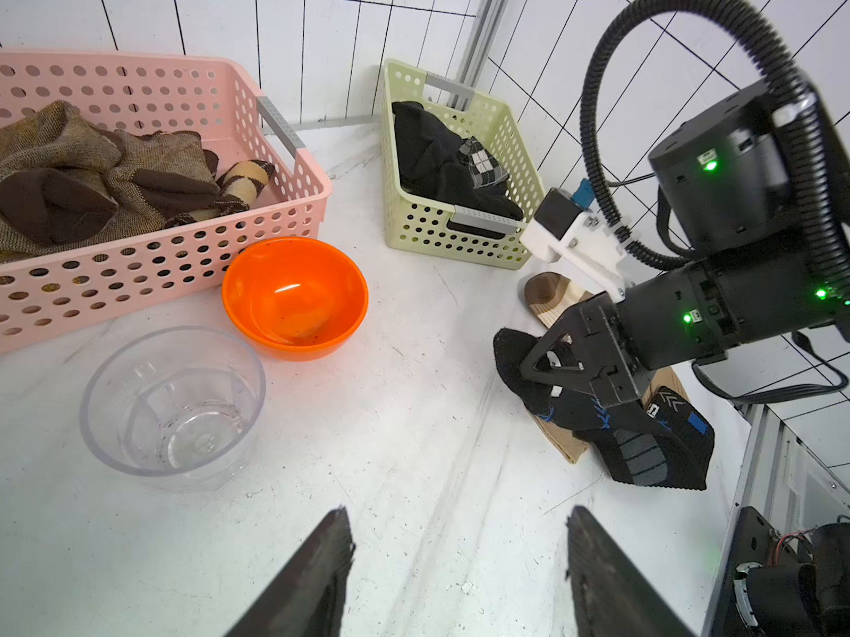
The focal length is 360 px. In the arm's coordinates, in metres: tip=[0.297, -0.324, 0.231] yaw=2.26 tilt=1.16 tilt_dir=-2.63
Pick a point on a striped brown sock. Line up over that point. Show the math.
Striped brown sock: pixel (547, 298)
Spot straight below the gripper: (335, 577)
Offset right in the picture ~ 0.220 m
Offset up in the picture ~ 0.292 m
Picture right, in the arm's axes = (cos(yaw), sin(yaw)) = (cos(2.26), sin(2.26)) = (-0.636, 0.772)
Picture up, in the arm's axes = (-sin(yaw), cos(yaw)) = (-0.772, -0.636)
Move = offset right * picture right + offset up * picture up = 0.220 * (-0.636, 0.772) + 0.292 * (-0.772, -0.636) = (-0.365, -0.016) m
Target = tip + move = (0.297, -0.324) + (-0.365, -0.016) = (-0.068, -0.340) m
Length of the move = sqrt((-0.365)**2 + (-0.016)**2) = 0.365 m
Already lined up (within 0.02 m)? 0.365 >= 0.02, so no
